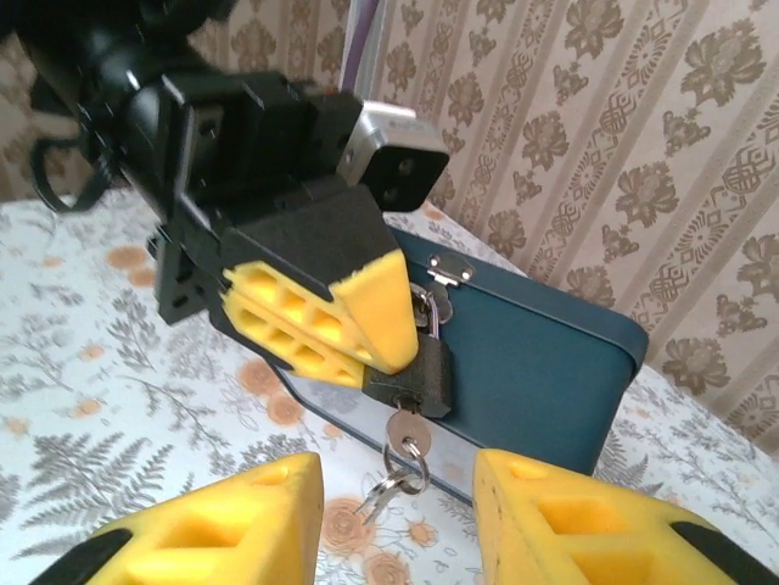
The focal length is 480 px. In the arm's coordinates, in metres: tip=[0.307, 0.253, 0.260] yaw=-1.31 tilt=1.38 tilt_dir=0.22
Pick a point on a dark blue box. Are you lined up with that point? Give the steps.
Dark blue box: at (536, 360)
Where the gripper would land, going straight down: below the picture
Error right in the picture ≈ 0.063 m
Error up in the picture ≈ 0.078 m
Picture right, in the arm's axes = (cos(yaw), sin(yaw)) = (cos(-1.31), sin(-1.31)) = (0.258, -0.966)
Picture up, in the arm's axes = (-sin(yaw), cos(yaw)) = (0.966, 0.258)
Move = error right × picture right + error up × picture up = 0.063 × (0.258, -0.966) + 0.078 × (0.966, 0.258) = (0.092, -0.041) m
Goal = tip + move = (0.307, 0.253) + (0.092, -0.041) = (0.399, 0.212) m
Distance to move = √(0.092² + (-0.041)²) = 0.101 m
Lined up (within 0.02 m)? 0.101 ≥ 0.02, so no
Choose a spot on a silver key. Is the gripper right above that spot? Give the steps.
Silver key: at (405, 429)
Where the gripper would land, going straight down: below the picture
Error right in the picture ≈ 0.013 m
Error up in the picture ≈ 0.045 m
Picture right, in the arm's axes = (cos(yaw), sin(yaw)) = (cos(-1.31), sin(-1.31)) = (0.258, -0.966)
Picture up, in the arm's axes = (-sin(yaw), cos(yaw)) = (0.966, 0.258)
Move = error right × picture right + error up × picture up = 0.013 × (0.258, -0.966) + 0.045 × (0.966, 0.258) = (0.047, -0.001) m
Goal = tip + move = (0.307, 0.253) + (0.047, -0.001) = (0.354, 0.252) m
Distance to move = √(0.047² + (-0.001)²) = 0.047 m
Lined up (within 0.02 m)? 0.047 ≥ 0.02, so no
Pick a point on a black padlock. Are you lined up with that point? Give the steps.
Black padlock: at (426, 368)
Where the gripper would land, going straight down: below the picture
Error right in the picture ≈ 0.018 m
Error up in the picture ≈ 0.065 m
Picture right, in the arm's axes = (cos(yaw), sin(yaw)) = (cos(-1.31), sin(-1.31)) = (0.258, -0.966)
Picture up, in the arm's axes = (-sin(yaw), cos(yaw)) = (0.966, 0.258)
Move = error right × picture right + error up × picture up = 0.018 × (0.258, -0.966) + 0.065 × (0.966, 0.258) = (0.067, -0.001) m
Goal = tip + move = (0.307, 0.253) + (0.067, -0.001) = (0.374, 0.252) m
Distance to move = √(0.067² + (-0.001)²) = 0.067 m
Lined up (within 0.02 m)? 0.067 ≥ 0.02, so no
